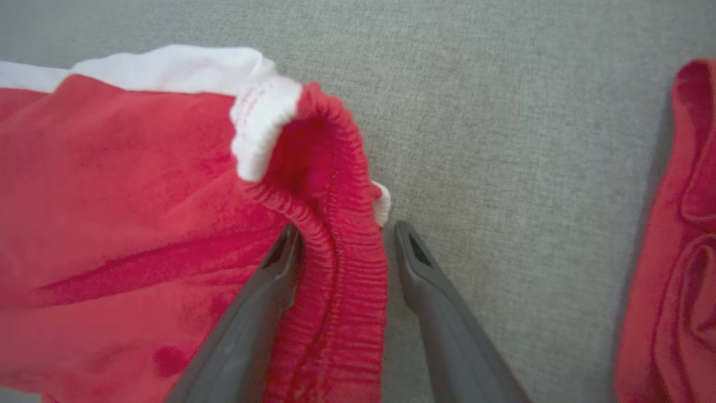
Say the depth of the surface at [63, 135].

11.6 cm

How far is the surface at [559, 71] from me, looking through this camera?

10.9 cm

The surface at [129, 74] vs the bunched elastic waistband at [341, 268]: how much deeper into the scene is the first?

3.3 cm

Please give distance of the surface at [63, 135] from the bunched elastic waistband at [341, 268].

13.5 cm

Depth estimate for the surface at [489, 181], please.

10.1 cm

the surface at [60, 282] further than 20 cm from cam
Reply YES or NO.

NO

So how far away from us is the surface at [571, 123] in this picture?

10.2 cm

